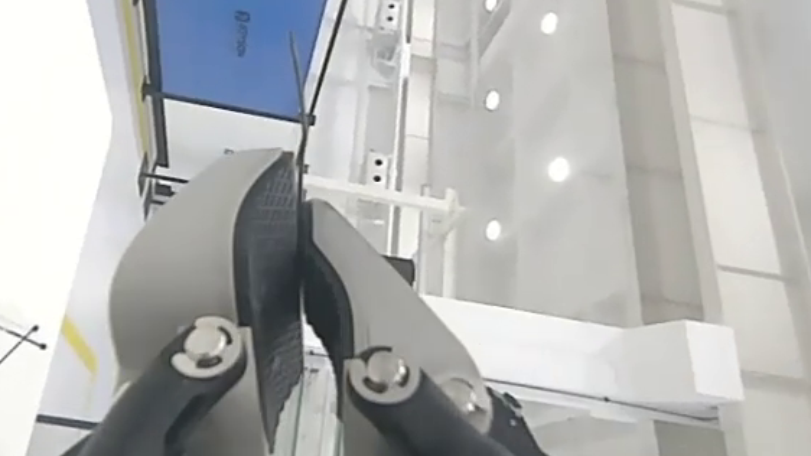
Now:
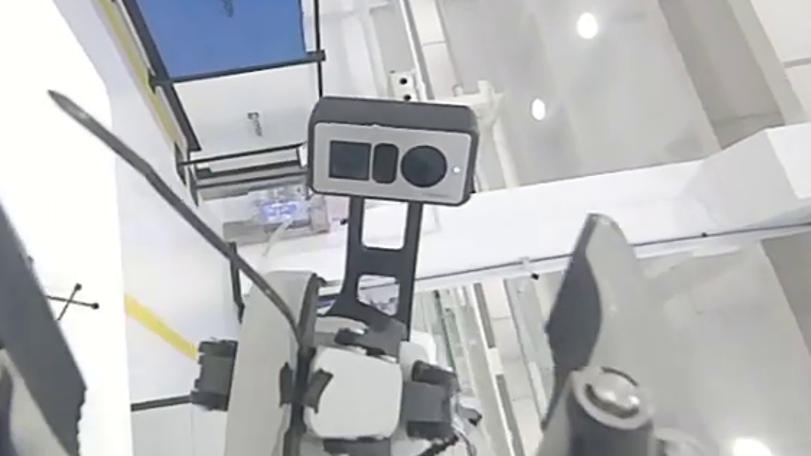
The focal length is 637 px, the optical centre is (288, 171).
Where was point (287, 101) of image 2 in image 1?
[265, 149]
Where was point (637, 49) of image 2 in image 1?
[595, 207]
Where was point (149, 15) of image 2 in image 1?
[163, 27]
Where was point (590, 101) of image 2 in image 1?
[541, 240]
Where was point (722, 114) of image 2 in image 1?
[652, 292]
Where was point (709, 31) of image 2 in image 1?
[661, 214]
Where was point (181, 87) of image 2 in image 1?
[170, 103]
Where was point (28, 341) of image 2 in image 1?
moved
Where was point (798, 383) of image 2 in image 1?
out of view
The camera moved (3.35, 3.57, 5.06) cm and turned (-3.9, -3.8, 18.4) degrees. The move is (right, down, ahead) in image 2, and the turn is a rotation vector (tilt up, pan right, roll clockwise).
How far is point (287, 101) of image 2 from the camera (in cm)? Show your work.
In image 1: (265, 149)
Lens distortion: small
Without the rotation = (265, 149) rotated by (3.9, 3.8, -18.4) degrees = (294, 108)
Shift in x = 294 − 287 = 7 px, too small to triangulate
Estimated depth ≈ 346.1 cm
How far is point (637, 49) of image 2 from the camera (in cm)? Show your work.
In image 1: (595, 207)
Lens distortion: small
Without the rotation = (595, 207) rotated by (3.9, 3.8, -18.4) degrees = (638, 55)
Shift in y = 55 − 49 = 6 px, too small to triangulate
Estimated depth ≈ 390.3 cm
